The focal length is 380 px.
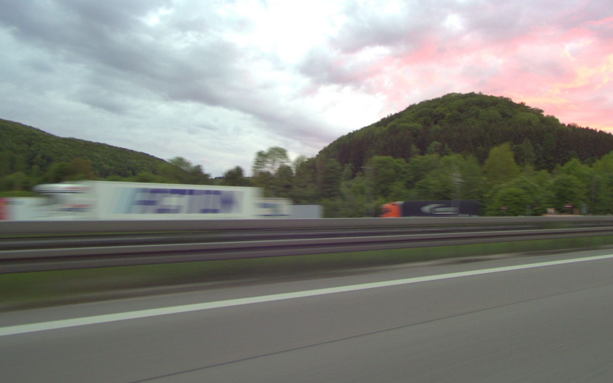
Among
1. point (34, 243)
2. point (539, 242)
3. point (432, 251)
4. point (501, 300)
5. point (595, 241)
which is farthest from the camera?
point (595, 241)

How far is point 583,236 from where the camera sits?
16302 mm

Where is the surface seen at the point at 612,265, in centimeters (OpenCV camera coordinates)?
(773, 181, 978)

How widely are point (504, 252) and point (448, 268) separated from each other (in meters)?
4.98

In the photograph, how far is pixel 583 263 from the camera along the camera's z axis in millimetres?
9932

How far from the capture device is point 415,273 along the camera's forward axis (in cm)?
811

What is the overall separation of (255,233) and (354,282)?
3.98 m

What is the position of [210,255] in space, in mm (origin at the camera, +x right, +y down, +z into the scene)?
(-1736, 1110, 6783)

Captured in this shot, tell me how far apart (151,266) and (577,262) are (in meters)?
10.8

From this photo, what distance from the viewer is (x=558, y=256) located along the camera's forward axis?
11.2 meters

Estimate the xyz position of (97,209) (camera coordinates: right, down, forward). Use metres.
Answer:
(-15.17, 1.26, 26.96)

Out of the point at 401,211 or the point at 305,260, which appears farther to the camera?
the point at 401,211

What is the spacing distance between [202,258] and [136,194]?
972 inches

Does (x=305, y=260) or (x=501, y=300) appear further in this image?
(x=305, y=260)

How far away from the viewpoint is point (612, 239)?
16.3 meters

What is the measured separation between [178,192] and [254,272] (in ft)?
81.1

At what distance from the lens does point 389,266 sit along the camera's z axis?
29.6 ft

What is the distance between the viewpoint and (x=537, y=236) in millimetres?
12390

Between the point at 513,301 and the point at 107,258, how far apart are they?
6.38 meters

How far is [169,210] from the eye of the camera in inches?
1180

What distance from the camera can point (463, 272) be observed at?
8.39 metres

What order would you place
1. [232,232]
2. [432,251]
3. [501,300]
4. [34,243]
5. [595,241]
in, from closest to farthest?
[501,300]
[34,243]
[232,232]
[432,251]
[595,241]
